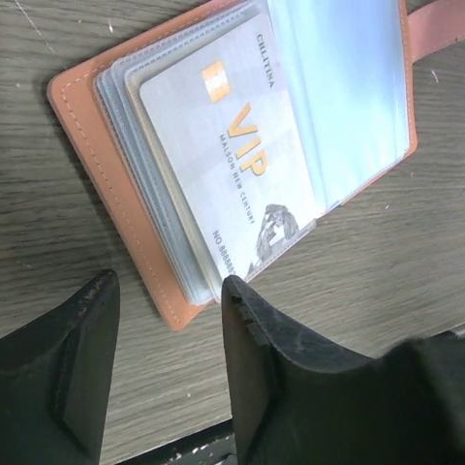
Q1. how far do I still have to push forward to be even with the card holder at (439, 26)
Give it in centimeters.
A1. It's 11.9 cm.

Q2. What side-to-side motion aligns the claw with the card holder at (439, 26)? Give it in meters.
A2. Should be 0.128 m to the right.

